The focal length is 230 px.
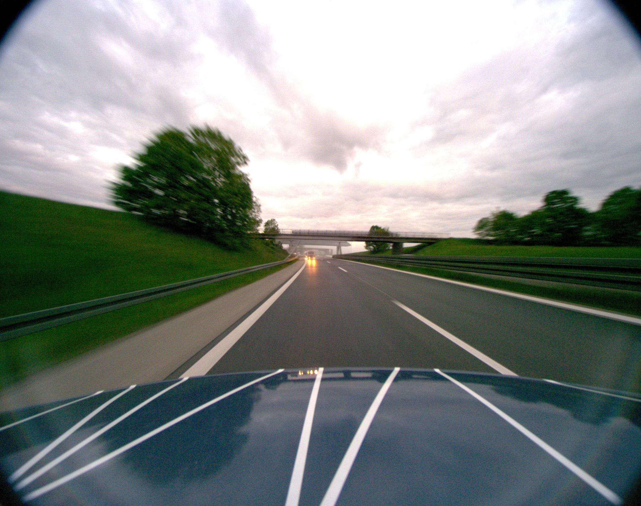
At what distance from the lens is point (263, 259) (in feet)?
109

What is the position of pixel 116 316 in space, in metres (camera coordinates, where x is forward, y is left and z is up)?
(4.69, 4.29, -1.27)

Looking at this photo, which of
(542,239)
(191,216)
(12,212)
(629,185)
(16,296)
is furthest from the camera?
(629,185)

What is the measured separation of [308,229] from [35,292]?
5184cm

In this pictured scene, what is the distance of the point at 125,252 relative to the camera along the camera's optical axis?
37.6 feet

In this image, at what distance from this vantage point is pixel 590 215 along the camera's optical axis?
4974cm

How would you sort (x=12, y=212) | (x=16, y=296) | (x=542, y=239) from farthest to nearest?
(x=542, y=239) → (x=12, y=212) → (x=16, y=296)

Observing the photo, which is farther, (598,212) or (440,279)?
(598,212)

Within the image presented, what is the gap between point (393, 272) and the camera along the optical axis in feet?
56.6

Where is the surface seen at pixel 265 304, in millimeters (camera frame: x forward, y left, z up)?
(7641, 1922, -1662)

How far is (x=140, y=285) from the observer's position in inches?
367

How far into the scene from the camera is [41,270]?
23.7 feet

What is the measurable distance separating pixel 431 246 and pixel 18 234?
6014cm

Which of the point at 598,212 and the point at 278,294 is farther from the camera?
the point at 598,212

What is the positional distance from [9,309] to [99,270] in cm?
364

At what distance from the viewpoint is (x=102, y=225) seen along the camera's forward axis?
44.3 ft

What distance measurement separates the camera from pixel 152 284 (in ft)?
32.1

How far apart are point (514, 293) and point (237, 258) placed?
2227 cm

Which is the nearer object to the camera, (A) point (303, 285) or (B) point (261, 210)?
(A) point (303, 285)

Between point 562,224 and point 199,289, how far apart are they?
71125mm

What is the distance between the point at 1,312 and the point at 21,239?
16.4 feet

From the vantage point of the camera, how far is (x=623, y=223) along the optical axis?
50010 millimetres

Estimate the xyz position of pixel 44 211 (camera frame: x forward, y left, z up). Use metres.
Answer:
(11.54, 14.20, 2.28)
